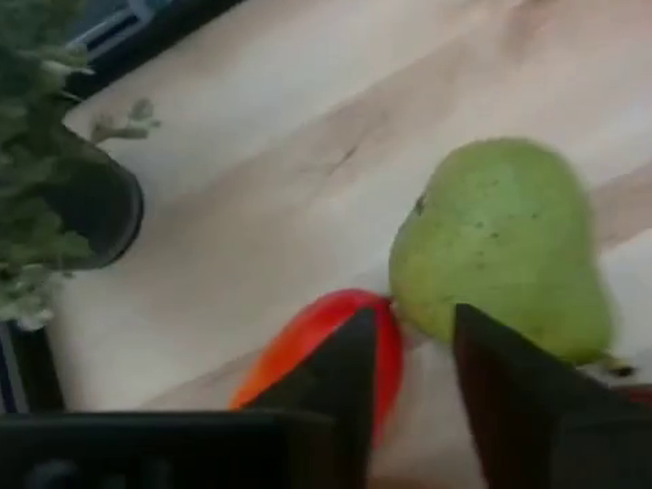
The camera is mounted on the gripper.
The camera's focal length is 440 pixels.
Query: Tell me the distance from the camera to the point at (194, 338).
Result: around 0.240m
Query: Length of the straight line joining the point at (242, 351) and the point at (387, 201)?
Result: around 0.106m
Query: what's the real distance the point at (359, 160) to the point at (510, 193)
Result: around 0.110m
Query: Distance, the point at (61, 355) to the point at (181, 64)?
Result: around 0.184m
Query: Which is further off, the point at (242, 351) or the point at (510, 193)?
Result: the point at (242, 351)
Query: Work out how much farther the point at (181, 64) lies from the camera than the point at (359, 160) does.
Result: around 0.049m
